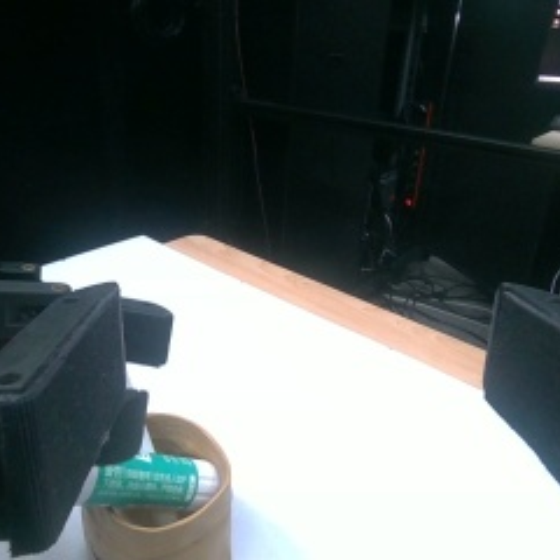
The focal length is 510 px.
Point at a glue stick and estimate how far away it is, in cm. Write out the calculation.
Pixel: (157, 481)
Endpoints: (147, 504), (149, 452)
Size in the image = √((149 − 147)² + (504 − 452)²) = 52 px
Physical size ≈ 2.3 cm
Depth = focal length × physical size ÷ size in the image = 510 × 2.3 ÷ 52 = 22.6 cm
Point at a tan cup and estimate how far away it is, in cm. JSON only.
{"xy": [141, 533], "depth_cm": 22.1}
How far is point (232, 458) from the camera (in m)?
0.36
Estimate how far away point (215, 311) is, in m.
0.55
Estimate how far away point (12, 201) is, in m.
1.27
